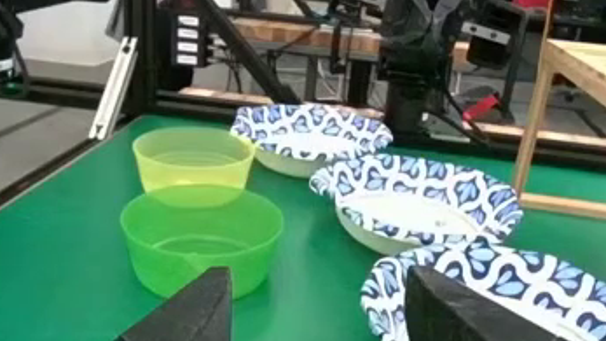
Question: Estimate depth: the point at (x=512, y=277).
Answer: The depth of the point at (x=512, y=277) is 39.9 cm.

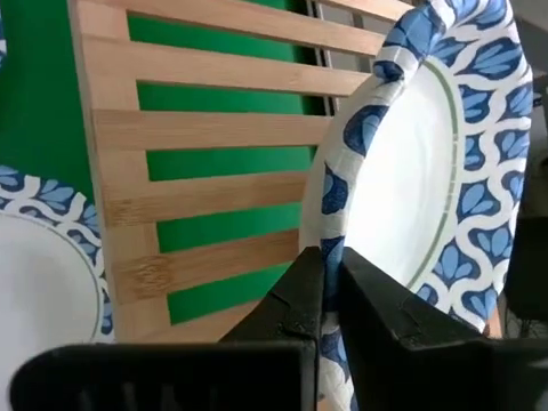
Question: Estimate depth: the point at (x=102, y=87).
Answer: The depth of the point at (x=102, y=87) is 12.5 cm.

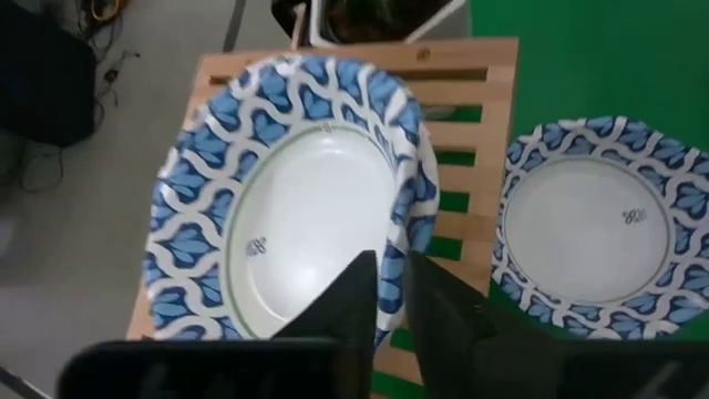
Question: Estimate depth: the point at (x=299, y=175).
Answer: The depth of the point at (x=299, y=175) is 22.0 cm.

